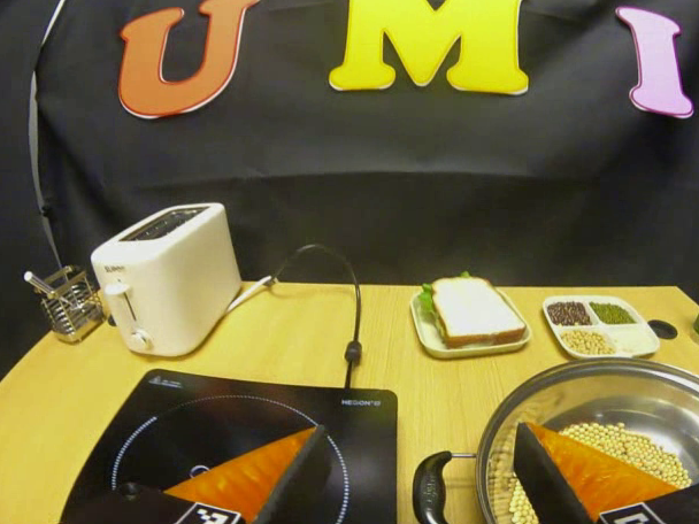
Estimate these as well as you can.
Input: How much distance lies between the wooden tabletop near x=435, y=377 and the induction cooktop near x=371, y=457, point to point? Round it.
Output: 0.16m
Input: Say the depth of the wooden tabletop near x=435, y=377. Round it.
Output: 0.37m
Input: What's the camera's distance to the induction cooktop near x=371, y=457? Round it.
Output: 0.23m
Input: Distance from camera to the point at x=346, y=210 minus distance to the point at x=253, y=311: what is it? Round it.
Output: 0.09m
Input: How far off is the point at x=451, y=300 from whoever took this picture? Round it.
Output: 0.45m
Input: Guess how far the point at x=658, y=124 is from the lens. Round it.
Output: 0.46m
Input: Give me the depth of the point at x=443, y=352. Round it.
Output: 0.39m
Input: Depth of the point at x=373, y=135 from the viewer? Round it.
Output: 0.58m
